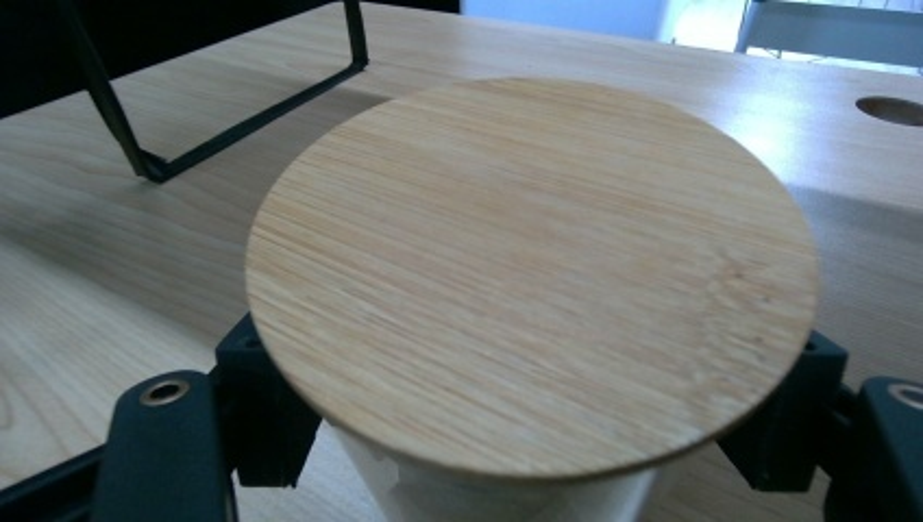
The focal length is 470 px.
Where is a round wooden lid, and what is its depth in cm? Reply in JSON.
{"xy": [532, 270], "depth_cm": 7.1}
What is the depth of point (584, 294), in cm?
6.8
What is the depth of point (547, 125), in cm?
9.8
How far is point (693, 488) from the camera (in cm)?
13.6
